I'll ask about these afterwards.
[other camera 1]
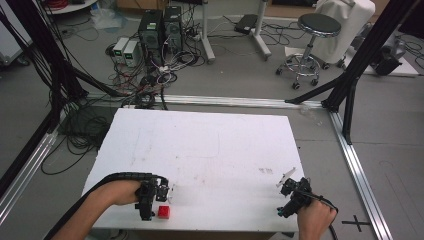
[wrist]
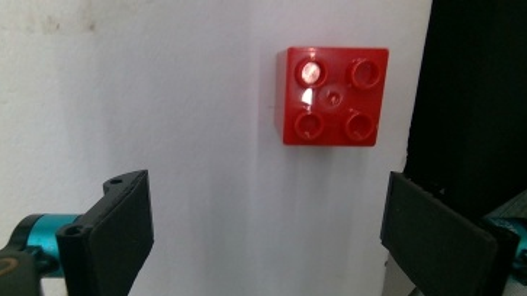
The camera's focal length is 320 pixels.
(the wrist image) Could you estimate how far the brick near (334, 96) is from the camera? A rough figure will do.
4in
